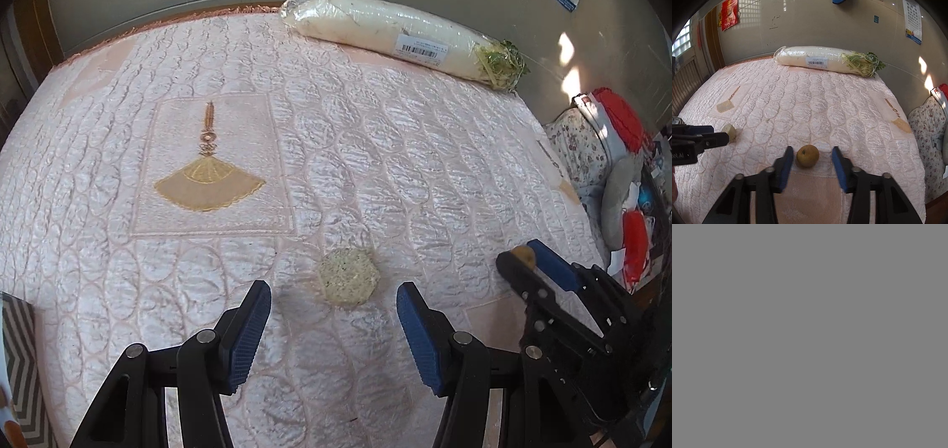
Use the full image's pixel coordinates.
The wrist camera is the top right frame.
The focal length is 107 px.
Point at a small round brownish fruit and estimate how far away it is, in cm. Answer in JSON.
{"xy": [807, 155], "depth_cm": 10.5}
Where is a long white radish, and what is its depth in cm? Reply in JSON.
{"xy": [827, 59], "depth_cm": 23.4}
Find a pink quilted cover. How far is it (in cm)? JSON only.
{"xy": [810, 106], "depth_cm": 18.1}
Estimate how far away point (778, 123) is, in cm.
15.8
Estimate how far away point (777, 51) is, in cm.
27.7
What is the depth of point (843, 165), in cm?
8.1
